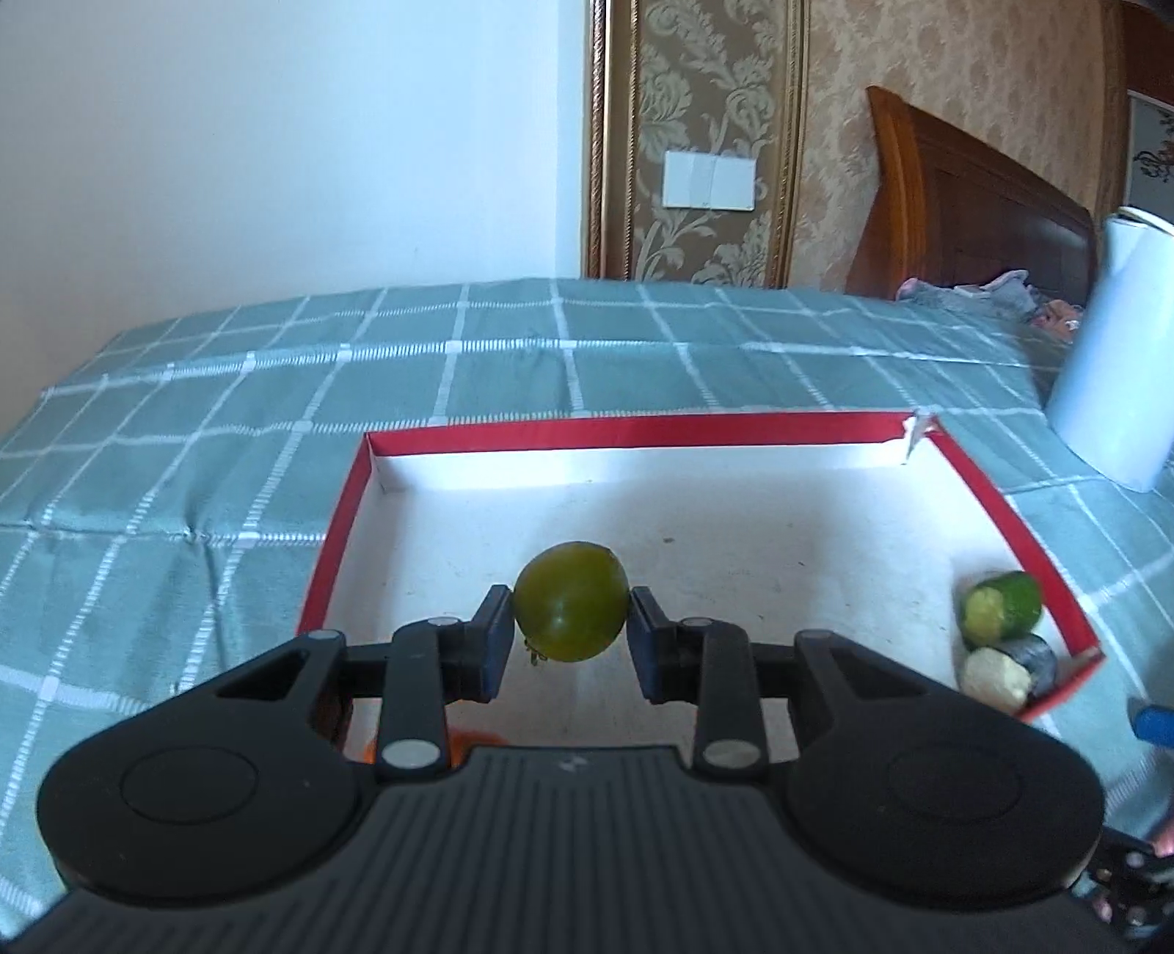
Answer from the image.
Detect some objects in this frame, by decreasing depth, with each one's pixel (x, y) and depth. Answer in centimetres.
1. wooden headboard: [949, 208], 90.4 cm
2. white wall switch: [691, 180], 74.8 cm
3. white box with red rim: [869, 528], 25.3 cm
4. cucumber piece: [1009, 605], 17.1 cm
5. white vegetable piece: [989, 676], 14.8 cm

